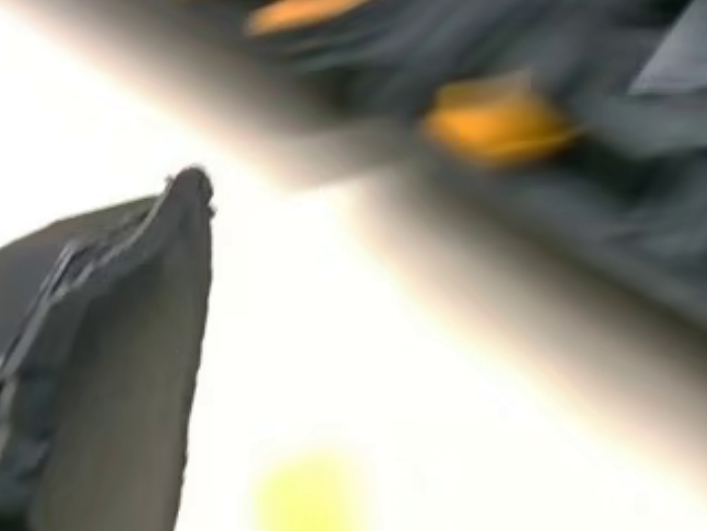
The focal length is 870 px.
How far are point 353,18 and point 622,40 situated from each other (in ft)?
0.228

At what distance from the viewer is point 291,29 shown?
22.7cm

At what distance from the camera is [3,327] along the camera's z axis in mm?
66

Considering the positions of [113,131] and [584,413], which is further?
[113,131]

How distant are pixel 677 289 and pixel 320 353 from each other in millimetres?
81

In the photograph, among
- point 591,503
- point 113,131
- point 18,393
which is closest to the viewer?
point 18,393

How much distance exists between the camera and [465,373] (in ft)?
0.635

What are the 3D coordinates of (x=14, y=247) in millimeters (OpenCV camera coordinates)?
(-28, -2, 75)

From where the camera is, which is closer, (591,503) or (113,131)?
(591,503)

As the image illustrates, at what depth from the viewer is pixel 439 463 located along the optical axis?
185 millimetres

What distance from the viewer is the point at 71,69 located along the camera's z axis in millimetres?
257

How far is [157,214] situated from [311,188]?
0.137 meters

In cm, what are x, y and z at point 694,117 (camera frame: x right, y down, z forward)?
(8.2, -3.6, 20.0)

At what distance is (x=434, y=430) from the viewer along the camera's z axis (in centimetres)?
18.9

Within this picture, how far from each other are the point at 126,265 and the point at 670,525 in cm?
13.9

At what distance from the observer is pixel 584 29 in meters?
0.217

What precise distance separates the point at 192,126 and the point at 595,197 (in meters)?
0.109

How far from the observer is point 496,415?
0.617ft

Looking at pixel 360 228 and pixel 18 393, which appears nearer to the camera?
pixel 18 393

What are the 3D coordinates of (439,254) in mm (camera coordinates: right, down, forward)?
(21, -3, 207)

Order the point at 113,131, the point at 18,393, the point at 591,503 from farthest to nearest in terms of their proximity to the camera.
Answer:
the point at 113,131, the point at 591,503, the point at 18,393

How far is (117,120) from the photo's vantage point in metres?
0.244

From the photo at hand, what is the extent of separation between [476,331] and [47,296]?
5.47 inches
